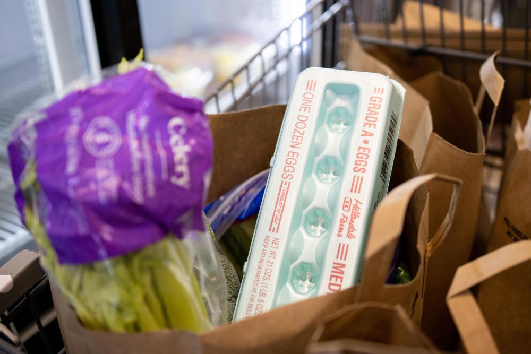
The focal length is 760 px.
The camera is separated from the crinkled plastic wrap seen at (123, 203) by 59 centimetres.
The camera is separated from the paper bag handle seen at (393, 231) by 63 centimetres.
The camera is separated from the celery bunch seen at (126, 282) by 63 centimetres.
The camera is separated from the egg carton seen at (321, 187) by 78 centimetres.
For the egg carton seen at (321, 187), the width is 11 centimetres.
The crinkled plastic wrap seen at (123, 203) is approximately 21 centimetres in width.
